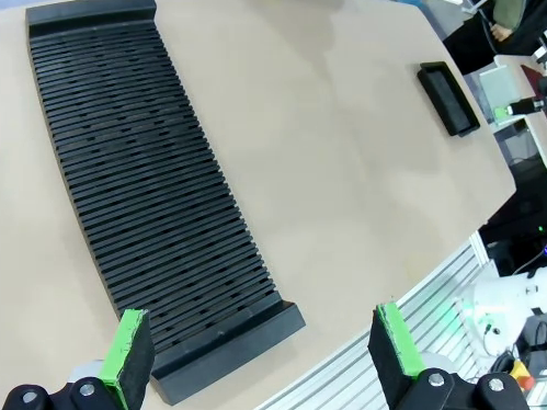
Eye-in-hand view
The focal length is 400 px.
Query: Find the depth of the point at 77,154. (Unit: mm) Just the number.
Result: 382
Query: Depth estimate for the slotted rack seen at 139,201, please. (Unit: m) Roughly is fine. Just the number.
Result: 0.40
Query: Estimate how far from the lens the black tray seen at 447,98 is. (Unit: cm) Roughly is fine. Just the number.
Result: 87
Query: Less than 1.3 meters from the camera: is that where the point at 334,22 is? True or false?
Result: True.
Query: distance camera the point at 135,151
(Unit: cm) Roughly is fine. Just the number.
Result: 42
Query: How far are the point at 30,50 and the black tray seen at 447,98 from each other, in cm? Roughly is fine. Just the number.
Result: 86
